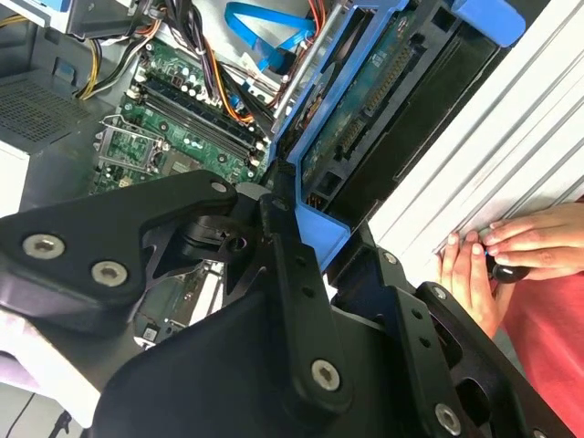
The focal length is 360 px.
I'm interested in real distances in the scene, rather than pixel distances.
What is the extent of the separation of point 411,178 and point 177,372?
0.437 metres

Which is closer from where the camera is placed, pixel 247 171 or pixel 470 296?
pixel 247 171

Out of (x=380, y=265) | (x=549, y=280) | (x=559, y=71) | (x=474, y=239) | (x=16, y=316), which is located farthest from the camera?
(x=549, y=280)

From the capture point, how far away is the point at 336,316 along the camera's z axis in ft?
0.296

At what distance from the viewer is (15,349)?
0.065 metres

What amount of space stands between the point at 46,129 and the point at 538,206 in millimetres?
567

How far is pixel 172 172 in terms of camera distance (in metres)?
0.446

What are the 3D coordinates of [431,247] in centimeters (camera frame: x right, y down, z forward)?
(19.7, 4.4, 50.7)

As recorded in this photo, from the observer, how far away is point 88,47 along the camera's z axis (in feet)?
1.273

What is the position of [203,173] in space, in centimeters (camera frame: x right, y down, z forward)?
(-2.8, -1.4, 11.5)

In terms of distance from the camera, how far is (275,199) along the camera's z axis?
0.124 m

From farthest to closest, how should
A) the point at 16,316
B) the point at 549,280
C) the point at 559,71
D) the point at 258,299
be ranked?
the point at 549,280, the point at 559,71, the point at 258,299, the point at 16,316

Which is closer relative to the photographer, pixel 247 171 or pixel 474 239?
pixel 247 171

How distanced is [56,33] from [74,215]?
0.419 meters

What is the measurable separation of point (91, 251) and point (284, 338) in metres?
0.041

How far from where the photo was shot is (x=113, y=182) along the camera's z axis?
458 mm

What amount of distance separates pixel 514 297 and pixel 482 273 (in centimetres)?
26.0

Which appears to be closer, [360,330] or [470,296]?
[360,330]

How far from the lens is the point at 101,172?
45.1cm

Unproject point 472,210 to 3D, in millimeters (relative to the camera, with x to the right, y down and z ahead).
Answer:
(239, -8, 475)

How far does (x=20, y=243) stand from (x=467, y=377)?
111mm

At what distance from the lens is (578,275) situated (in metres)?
0.561

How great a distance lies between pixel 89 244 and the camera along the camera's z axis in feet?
0.231
